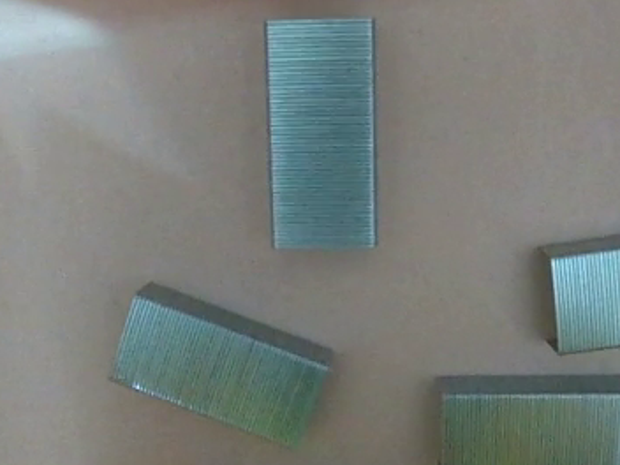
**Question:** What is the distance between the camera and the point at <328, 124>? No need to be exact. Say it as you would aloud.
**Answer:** Eight centimetres.

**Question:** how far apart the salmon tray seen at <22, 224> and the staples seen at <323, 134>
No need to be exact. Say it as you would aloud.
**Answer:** Four centimetres.

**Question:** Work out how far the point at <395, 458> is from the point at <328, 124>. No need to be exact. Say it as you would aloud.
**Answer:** Five centimetres.

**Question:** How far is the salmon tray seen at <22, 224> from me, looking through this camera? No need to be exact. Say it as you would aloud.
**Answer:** Nine centimetres.

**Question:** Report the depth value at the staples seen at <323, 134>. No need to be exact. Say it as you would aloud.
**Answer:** Eight centimetres.

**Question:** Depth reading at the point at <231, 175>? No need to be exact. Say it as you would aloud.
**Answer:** Nine centimetres.

